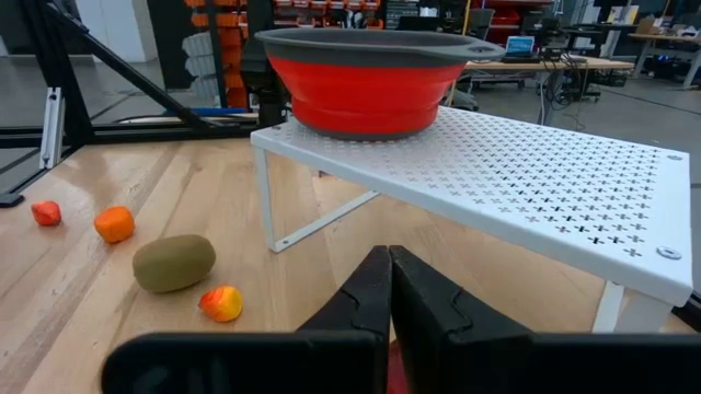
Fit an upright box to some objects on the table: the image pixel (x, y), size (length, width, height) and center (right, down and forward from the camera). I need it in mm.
1. orange toy fruit: [223, 304], [33, 22, 26], [-110, 96, 301] mm

